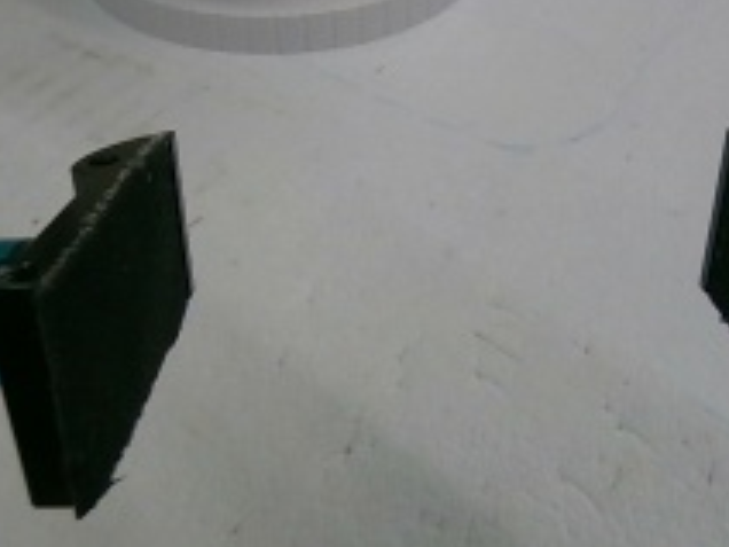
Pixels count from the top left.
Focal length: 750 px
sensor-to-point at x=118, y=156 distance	3.9 inches
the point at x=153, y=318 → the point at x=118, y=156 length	0.9 inches
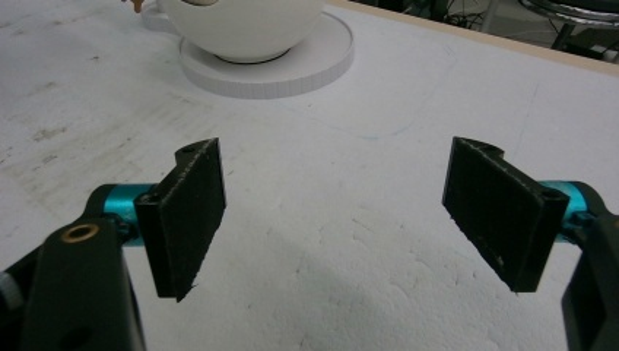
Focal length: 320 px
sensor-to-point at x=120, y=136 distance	8.9 inches
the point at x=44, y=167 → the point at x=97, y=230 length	7.5 inches
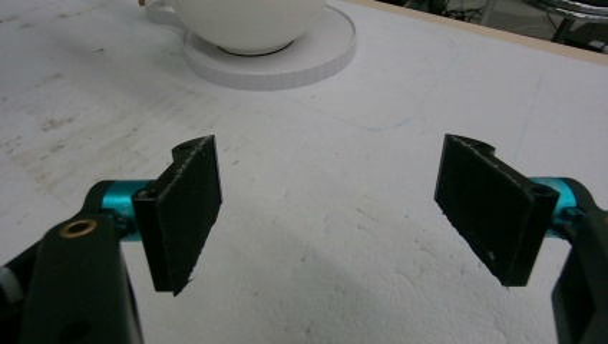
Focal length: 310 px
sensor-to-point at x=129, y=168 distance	7.7 inches
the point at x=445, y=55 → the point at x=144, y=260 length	11.8 inches
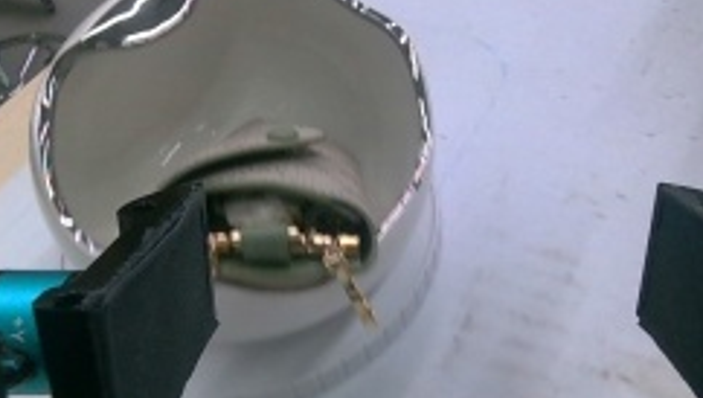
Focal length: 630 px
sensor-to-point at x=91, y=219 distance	7.7 inches
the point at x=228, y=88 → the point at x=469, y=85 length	5.5 inches
